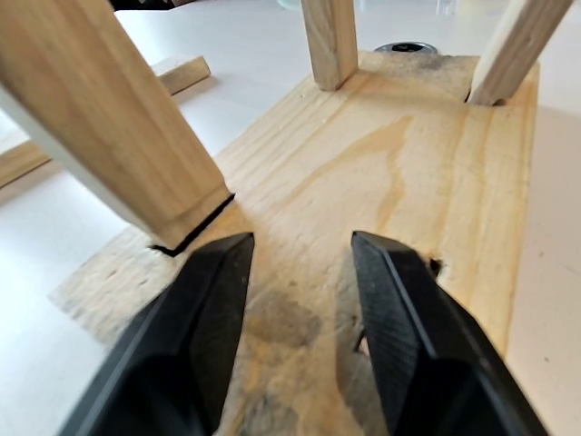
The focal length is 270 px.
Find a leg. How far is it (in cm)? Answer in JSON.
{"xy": [79, 88], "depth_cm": 7.2}
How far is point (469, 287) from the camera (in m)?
0.089
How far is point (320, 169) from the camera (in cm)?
13.5
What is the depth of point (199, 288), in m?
0.065
